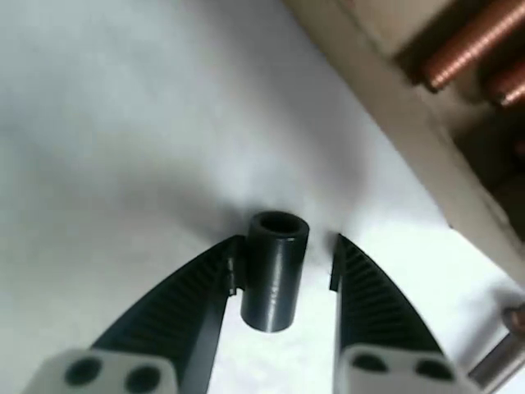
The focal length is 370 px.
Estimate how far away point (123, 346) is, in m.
0.09
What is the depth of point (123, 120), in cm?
11.4
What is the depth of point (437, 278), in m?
0.14
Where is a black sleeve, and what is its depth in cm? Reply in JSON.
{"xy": [275, 283], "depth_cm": 12.2}
